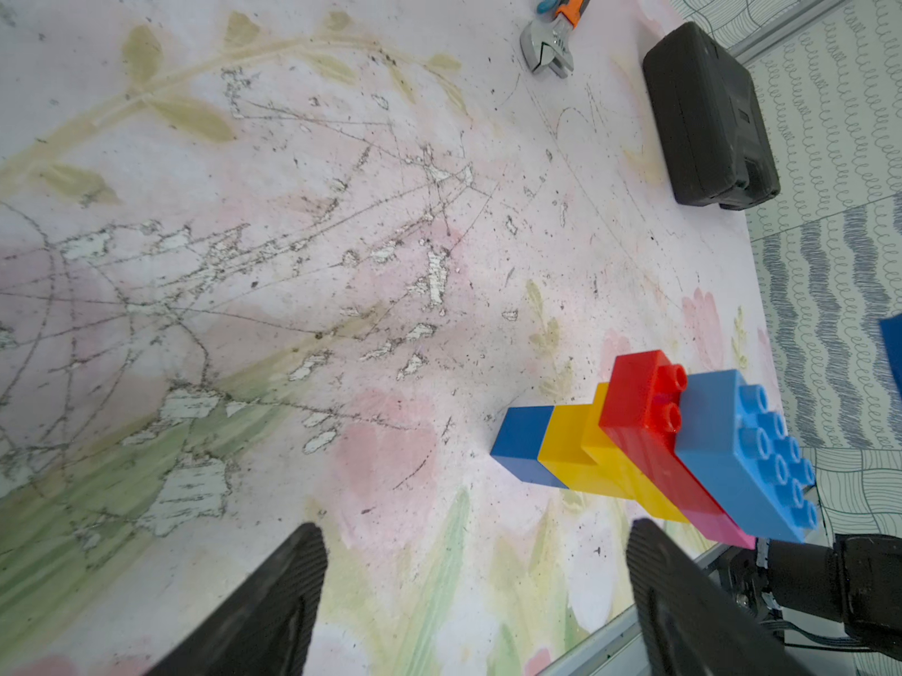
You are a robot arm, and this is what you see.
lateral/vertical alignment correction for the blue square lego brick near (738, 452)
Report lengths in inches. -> 3.3 inches to the right / 0.0 inches up
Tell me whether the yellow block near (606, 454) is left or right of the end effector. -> Right
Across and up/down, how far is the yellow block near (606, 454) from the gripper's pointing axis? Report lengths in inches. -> 2.1 inches to the right / 1.1 inches down
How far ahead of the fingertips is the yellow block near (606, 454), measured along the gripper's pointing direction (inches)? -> 2.3 inches
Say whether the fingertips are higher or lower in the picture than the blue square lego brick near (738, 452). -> Lower
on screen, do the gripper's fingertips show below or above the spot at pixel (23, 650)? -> Above
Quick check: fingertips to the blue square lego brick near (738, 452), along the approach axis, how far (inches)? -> 1.2 inches
